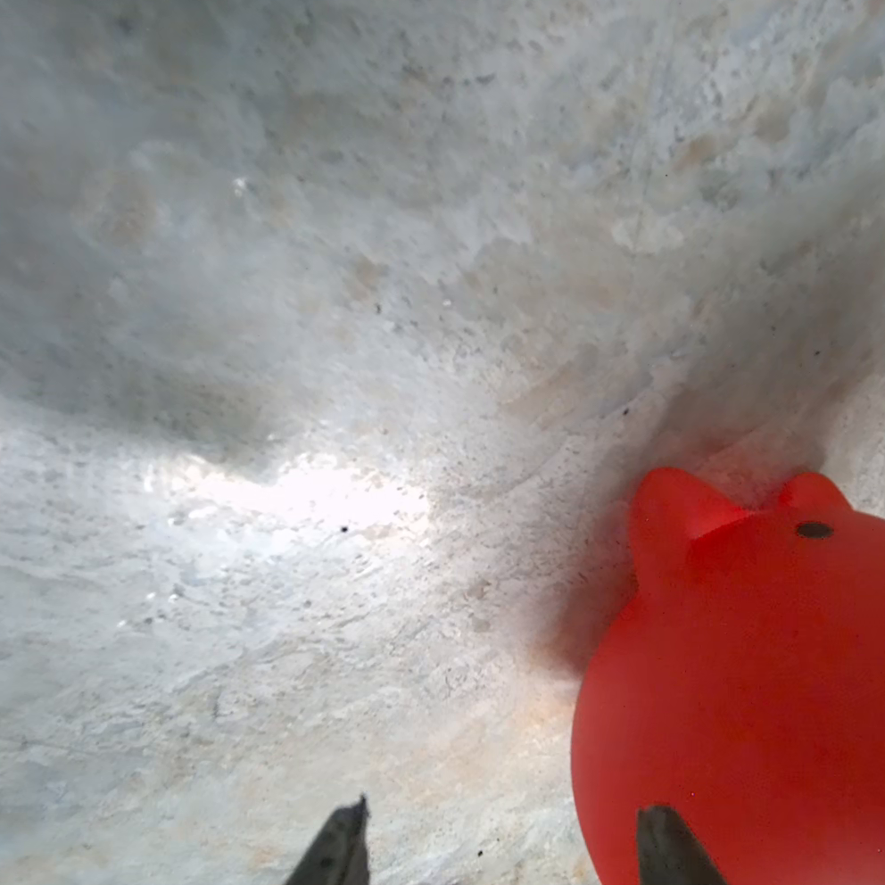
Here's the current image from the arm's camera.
Approach-axis distance from fingertips to the red piggy bank, please. Don't use digits.
two centimetres
State the lateral offset of the red piggy bank with respect to the gripper tips. Don't use digits.
six centimetres to the right
